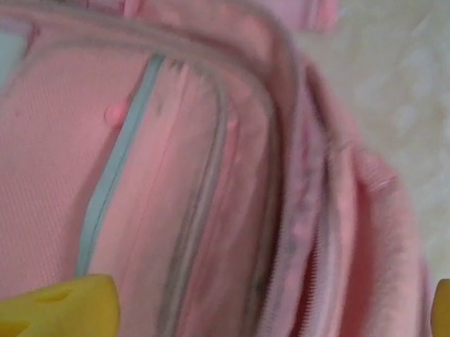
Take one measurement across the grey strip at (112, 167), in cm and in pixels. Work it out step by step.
Actual span ~ 11.8 cm
Opposite edges: (76, 269), (153, 57)
Apparent span = sqrt((153 - 76)**2 + (269 - 57)**2) = 226 px
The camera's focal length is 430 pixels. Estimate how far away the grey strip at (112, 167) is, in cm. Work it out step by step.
Distance from the camera = focal length * actual span / apparent span = 430 * 11.8 / 226 = 22.5 cm
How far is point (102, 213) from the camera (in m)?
0.206
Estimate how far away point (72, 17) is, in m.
0.273
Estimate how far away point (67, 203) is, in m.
0.228
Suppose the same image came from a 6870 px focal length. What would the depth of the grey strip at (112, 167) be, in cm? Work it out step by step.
Distance from the camera = focal length * actual span / apparent span = 6870 * 11.8 / 226 = 358.7 cm
